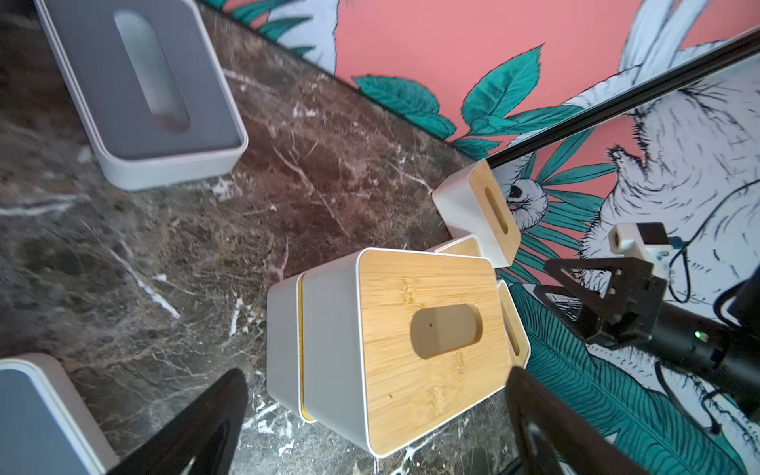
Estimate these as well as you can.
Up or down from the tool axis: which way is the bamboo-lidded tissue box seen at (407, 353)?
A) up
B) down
B) down

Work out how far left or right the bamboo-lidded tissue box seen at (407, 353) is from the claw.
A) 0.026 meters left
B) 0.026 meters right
B) 0.026 meters right

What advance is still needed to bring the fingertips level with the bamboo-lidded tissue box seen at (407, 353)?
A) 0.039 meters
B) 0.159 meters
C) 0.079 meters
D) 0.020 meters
C) 0.079 meters

